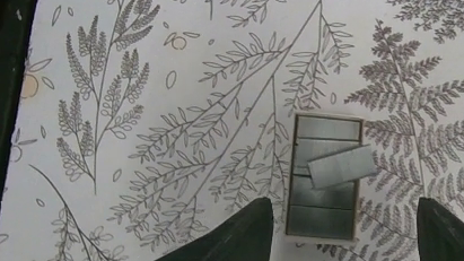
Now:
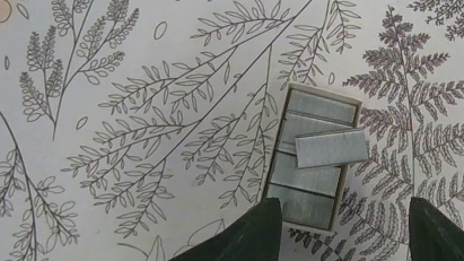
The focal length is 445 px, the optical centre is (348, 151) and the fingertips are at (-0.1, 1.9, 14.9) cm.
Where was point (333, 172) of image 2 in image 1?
[347, 187]
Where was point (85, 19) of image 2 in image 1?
[103, 81]
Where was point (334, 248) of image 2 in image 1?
[359, 253]
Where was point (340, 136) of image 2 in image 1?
[348, 153]
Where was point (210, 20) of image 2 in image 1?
[214, 62]
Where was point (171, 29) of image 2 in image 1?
[180, 77]
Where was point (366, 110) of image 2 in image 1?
[369, 122]
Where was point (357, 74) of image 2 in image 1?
[356, 90]
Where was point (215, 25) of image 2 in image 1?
[219, 66]
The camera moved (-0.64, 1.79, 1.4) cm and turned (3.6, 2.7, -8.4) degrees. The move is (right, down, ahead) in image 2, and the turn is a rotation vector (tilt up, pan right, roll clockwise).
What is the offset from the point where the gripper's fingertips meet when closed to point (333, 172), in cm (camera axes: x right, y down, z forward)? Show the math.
In image 1: (347, 187)
Lens distortion: small
With the camera's turn undone = (347, 187) rotated by (-3.6, -2.7, 8.4) degrees = (319, 213)
Shift in y = 213 − 172 = 41 px
Pixels from centre = 213 − 151 = 62 px
Depth = (focal length × move down − pixels from centre × move ahead) / shift = (445 × 1.79 − 62 × 1.4) / 41 = (796.55 − 86.8) / 41 = 709.75 / 41 = 17.3 cm
Right of the camera = (x − centre x) × depth / focal length = (333 − 348) × 17.3 / 445 = -0.6 cm
Down from the camera = (y − centre y) × depth / focal length = (172 − 151) × 17.3 / 445 = 0.8 cm
Offset = (right, down, depth) − fingertips = (-0.6, 0.8, 17.3) − (-0.1, 1.9, 14.9) = (-0.5, -1.1, 2.4) cm
Would the fingertips close on that exact spot? no
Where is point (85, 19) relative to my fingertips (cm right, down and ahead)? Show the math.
In image 1: (103, 81)
Lens distortion: small
With the camera's turn undone = (103, 81) rotated by (-3.6, -2.7, 8.4) degrees = (89, 71)
Shift in y = 71 − 19 = 52 px
Pixels from centre = 71 − 151 = -80 px
Depth = (focal length × move down − pixels from centre × move ahead) / shift = (445 × 1.79 − (-80) × 1.4) / 52 = (796.55 − (-112)) / 52 = 908.55 / 52 = 17.5 cm
Right of the camera ≈ -10.5 cm
Down from the camera ≈ -5.3 cm
Offset = (right, down, depth) − fingertips = (-10.5, -5.3, 17.5) − (-0.1, 1.9, 14.9) = (-10.4, -7.2, 2.6) cm
Would the fingertips close on that exact spot? no
